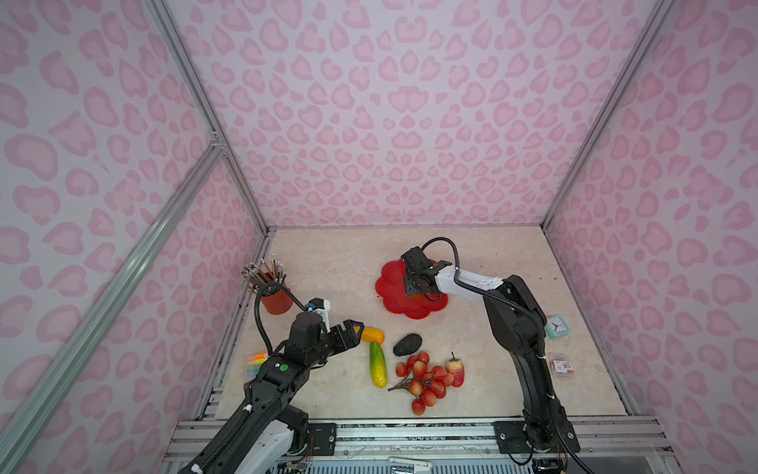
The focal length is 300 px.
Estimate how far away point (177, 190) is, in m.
0.778
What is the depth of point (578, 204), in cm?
107.5
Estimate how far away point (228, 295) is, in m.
1.025
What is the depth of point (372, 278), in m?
1.075
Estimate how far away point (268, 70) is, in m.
0.825
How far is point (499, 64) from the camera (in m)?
0.826
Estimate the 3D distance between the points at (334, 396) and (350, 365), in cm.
9.0
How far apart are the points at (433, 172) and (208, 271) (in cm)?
82.3
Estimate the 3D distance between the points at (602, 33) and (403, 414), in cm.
111.7
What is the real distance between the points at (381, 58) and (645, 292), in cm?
96.5
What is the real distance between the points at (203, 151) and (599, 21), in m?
1.136
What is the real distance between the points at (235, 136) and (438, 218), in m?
0.796
